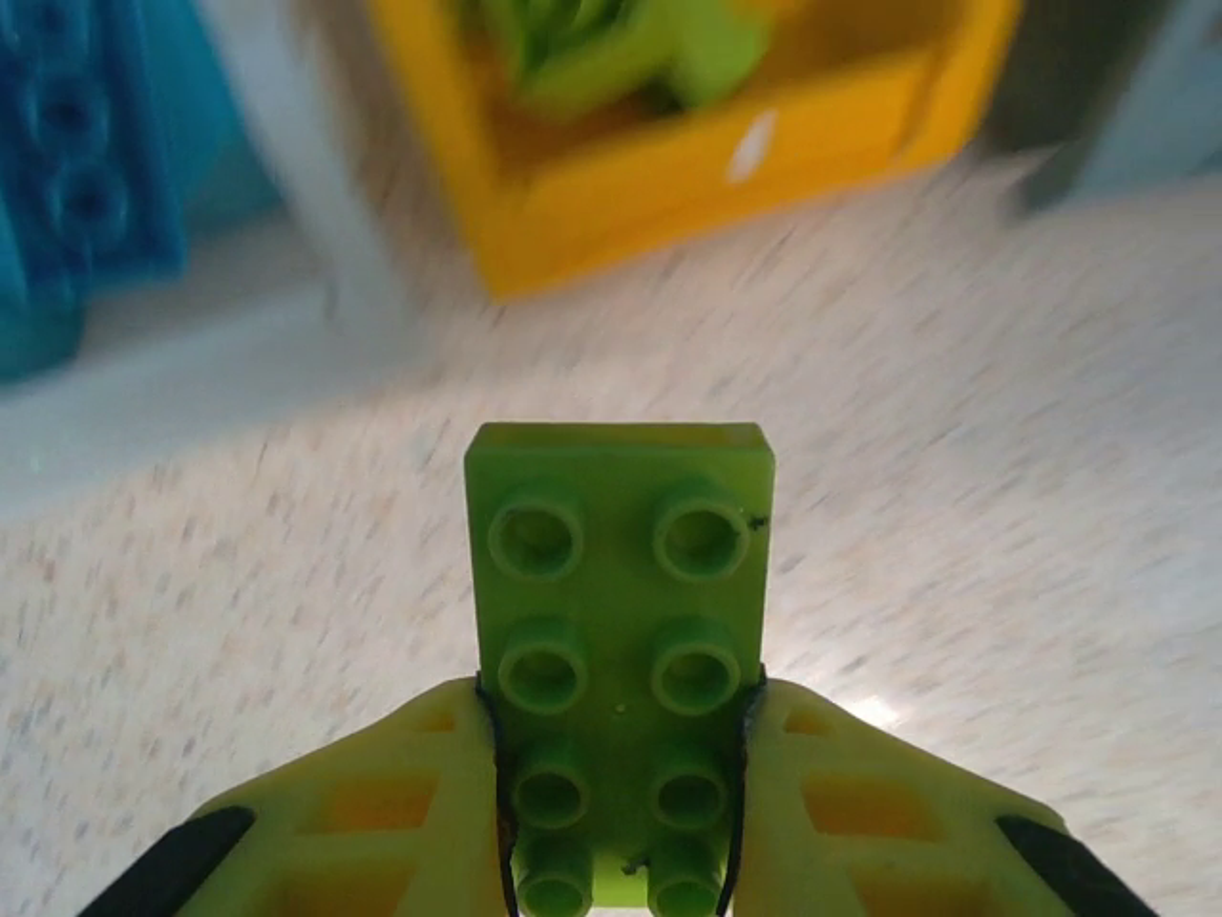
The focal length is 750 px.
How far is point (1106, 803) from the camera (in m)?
0.230
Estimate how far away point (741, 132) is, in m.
0.156
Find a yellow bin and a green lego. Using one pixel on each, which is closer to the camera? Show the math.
Yellow bin: at (867, 86), depth ~ 15.7 cm
Green lego: at (621, 535), depth ~ 7.7 cm
Comparison: 7.7 < 15.7
Closer: green lego
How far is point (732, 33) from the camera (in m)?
0.163
